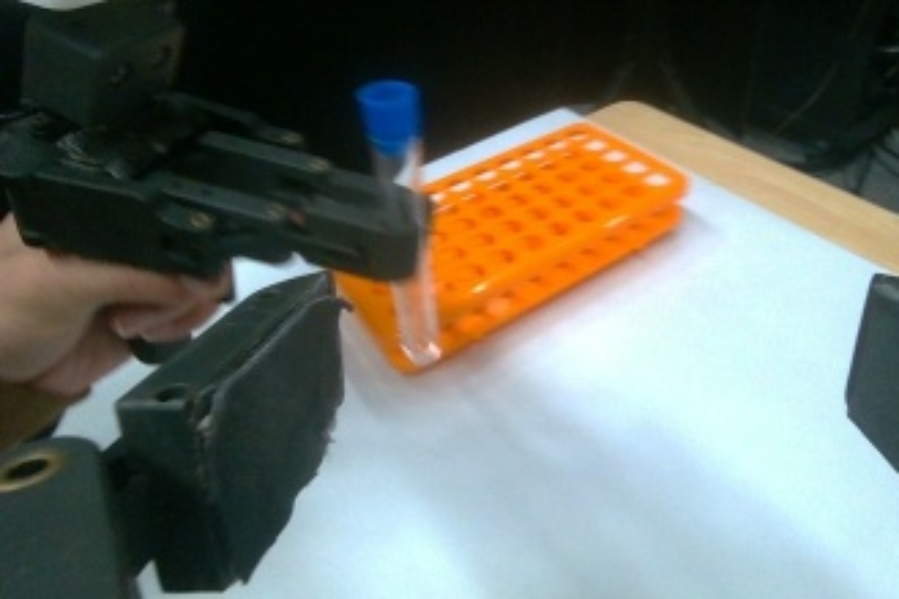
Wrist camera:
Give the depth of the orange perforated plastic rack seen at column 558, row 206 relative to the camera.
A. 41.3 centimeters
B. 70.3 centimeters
A.
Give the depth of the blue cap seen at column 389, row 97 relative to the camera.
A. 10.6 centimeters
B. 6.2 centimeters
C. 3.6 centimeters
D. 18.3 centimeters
D.
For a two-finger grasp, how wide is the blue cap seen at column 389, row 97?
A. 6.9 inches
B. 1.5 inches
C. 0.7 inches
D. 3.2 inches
C.
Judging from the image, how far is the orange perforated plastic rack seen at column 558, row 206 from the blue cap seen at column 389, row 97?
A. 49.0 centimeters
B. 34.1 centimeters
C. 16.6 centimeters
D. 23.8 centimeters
D.
